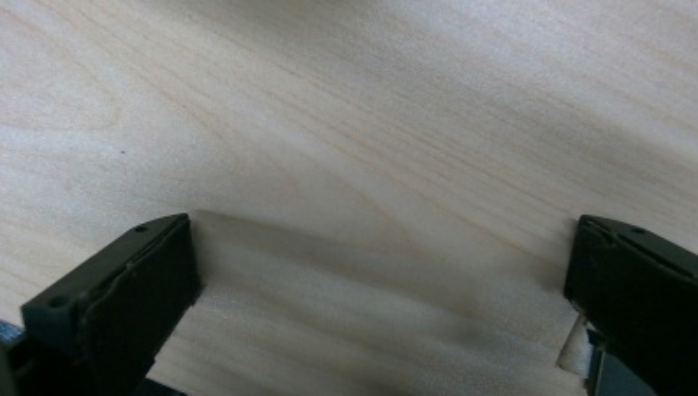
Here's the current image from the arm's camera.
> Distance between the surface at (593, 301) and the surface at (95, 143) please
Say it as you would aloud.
twelve centimetres
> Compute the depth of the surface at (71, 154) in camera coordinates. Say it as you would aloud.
nine centimetres
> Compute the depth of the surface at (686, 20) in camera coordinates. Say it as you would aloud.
nine centimetres
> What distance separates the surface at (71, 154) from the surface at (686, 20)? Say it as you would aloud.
fourteen centimetres
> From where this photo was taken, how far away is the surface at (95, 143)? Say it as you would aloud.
nine centimetres
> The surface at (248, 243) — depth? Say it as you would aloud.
nine centimetres
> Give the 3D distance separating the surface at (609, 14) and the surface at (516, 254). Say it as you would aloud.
six centimetres
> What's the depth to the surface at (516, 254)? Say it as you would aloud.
ten centimetres
